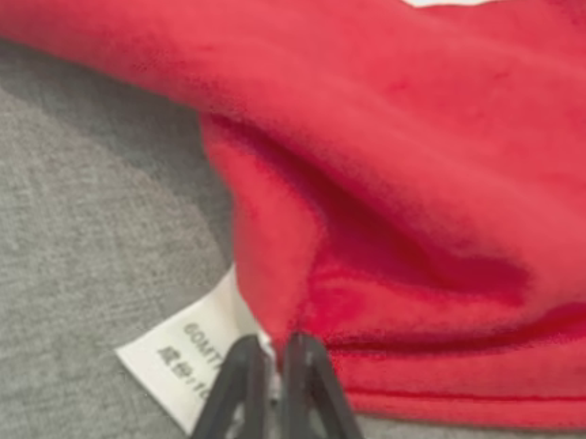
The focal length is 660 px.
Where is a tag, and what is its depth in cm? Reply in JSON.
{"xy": [174, 358], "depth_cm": 10.1}
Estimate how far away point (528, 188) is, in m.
0.123
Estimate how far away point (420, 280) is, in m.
0.109
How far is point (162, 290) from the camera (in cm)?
10.8
